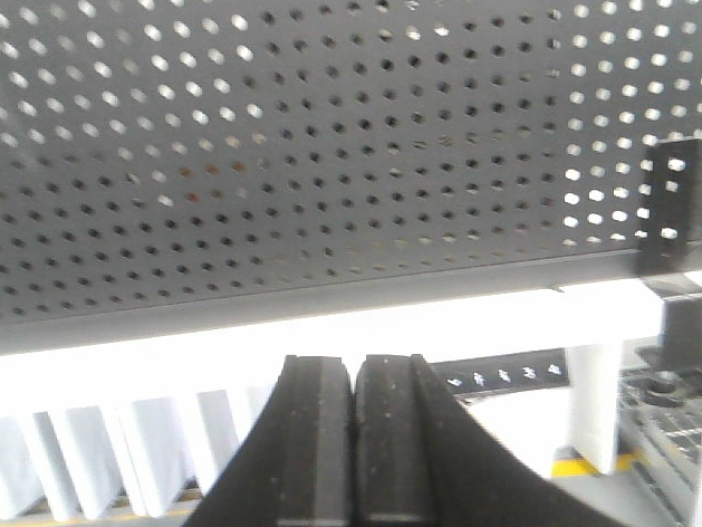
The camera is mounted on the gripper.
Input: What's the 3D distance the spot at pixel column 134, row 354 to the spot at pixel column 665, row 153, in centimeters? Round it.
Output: Close to 37 cm.
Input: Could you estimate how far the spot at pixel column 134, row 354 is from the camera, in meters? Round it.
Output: The spot at pixel column 134, row 354 sits about 0.38 m away.
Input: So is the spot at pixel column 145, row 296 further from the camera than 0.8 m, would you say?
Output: no
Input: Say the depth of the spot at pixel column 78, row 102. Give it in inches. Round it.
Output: About 13 in from the camera.
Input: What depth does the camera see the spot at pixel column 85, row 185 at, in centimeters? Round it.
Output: It's about 34 cm away.
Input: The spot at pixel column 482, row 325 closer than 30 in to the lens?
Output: yes
